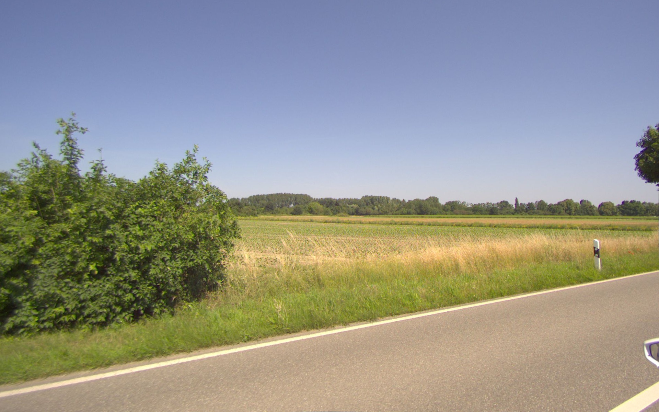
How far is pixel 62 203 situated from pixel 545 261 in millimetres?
11417

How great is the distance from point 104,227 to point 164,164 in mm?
1613

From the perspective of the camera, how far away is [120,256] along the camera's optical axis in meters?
4.57

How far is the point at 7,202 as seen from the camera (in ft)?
16.2

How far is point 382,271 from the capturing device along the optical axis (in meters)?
7.94

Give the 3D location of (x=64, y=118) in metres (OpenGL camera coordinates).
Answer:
(-3.52, 1.13, -4.44)

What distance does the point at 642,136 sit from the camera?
95.7 ft

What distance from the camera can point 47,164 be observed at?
189 inches

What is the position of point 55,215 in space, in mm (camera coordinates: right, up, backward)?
(-3933, -93, -4814)

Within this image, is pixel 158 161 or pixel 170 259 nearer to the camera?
pixel 170 259

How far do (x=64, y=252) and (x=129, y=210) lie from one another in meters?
0.98

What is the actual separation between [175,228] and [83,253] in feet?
3.97

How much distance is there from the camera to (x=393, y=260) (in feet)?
26.8

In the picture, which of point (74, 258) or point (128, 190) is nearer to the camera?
point (74, 258)

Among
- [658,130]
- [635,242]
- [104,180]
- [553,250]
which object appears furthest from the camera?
[658,130]

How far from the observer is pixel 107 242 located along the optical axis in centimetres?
465

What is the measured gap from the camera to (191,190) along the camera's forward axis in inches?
266

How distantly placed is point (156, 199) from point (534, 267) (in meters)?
8.85

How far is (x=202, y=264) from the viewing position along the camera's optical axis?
18.0 feet

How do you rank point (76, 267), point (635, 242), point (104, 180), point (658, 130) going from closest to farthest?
point (76, 267) < point (104, 180) < point (635, 242) < point (658, 130)

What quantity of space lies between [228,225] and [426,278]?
14.8 ft

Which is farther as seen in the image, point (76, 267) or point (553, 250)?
point (553, 250)

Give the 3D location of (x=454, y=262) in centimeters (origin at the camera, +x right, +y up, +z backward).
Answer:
(319, -134, -876)
